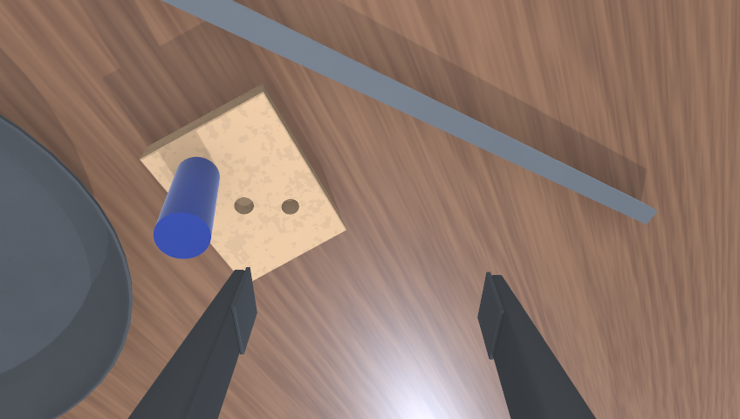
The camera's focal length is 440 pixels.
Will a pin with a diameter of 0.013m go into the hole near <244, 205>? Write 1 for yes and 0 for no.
0

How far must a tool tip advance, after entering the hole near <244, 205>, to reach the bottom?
Roughly 0.008m

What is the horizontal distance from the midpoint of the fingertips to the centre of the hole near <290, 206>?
Roughly 0.017m

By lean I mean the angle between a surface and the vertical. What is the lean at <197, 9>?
Roughly 90°

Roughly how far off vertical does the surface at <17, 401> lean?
Roughly 64°

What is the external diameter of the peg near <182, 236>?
Roughly 0.016m

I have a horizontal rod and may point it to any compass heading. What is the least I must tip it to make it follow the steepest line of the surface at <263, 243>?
Roughly 0°

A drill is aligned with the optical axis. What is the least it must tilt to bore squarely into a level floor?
Roughly 31°

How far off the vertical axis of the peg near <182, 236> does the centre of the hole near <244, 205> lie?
Roughly 0.021m

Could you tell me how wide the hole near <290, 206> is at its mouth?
Roughly 0.007m

